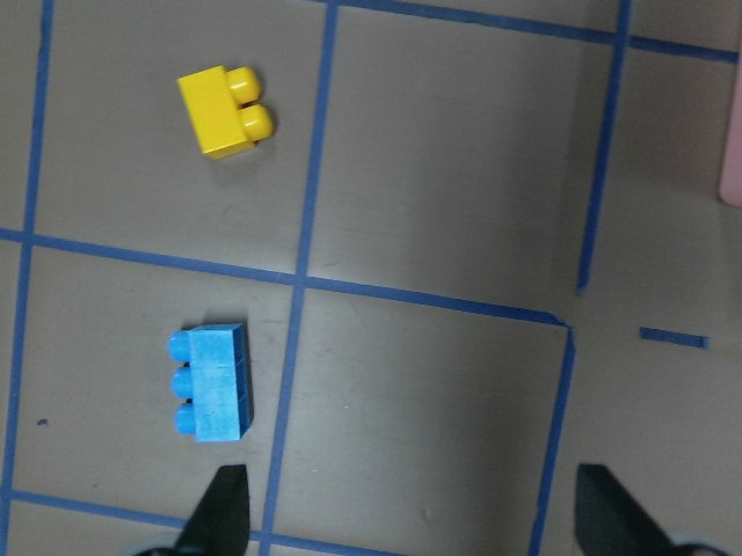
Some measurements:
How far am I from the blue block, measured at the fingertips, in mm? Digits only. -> 324
